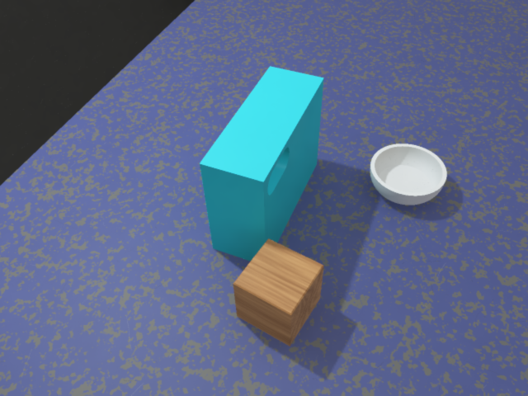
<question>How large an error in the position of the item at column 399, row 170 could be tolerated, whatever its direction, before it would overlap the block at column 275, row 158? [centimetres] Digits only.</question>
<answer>5.5</answer>
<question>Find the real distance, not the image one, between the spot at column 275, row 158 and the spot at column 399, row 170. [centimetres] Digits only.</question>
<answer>18.2</answer>
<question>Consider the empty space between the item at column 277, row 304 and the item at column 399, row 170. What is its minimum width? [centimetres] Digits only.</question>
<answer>12.0</answer>
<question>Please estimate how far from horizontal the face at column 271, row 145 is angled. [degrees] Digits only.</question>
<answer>0</answer>
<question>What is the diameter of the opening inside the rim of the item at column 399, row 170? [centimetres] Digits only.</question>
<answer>6.4</answer>
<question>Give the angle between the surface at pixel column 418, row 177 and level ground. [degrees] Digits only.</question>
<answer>0</answer>
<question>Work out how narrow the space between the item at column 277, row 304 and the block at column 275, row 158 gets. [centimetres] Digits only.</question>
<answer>0.8</answer>
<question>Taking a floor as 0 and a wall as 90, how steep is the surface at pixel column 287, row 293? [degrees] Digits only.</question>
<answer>0</answer>
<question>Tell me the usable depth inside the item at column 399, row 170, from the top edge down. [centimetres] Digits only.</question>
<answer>2.0</answer>
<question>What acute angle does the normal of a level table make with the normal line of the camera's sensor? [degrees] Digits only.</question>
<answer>42</answer>
